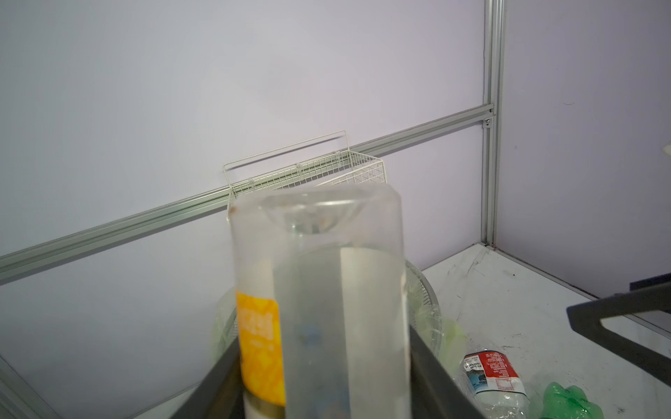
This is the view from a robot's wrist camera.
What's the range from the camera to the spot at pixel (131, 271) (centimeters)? about 46.7 cm
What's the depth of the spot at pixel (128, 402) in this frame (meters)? about 0.538 m
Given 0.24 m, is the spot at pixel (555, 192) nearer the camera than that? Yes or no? no
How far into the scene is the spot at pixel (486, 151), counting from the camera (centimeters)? about 68.9 cm
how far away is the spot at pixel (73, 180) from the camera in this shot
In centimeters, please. about 39.6 cm
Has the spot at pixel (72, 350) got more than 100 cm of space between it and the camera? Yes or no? no
